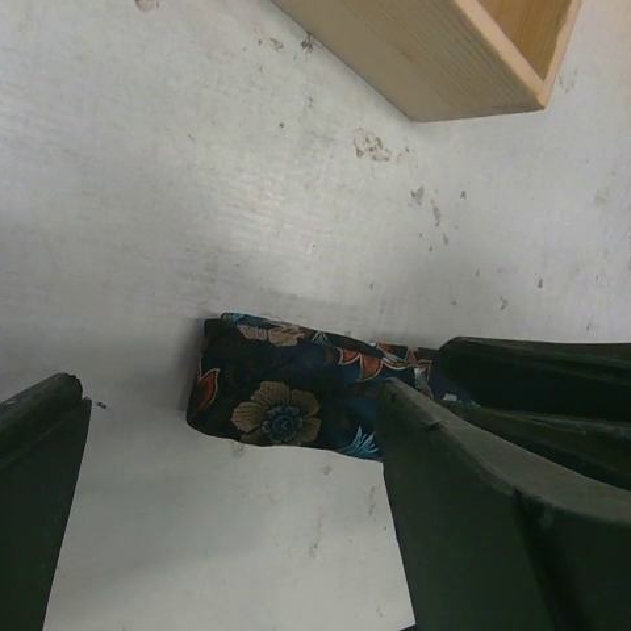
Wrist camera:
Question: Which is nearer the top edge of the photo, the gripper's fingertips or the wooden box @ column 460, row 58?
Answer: the wooden box @ column 460, row 58

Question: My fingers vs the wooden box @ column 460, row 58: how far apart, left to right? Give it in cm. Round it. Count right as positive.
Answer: 7

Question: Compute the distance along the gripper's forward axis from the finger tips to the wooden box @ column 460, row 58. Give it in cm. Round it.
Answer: 10

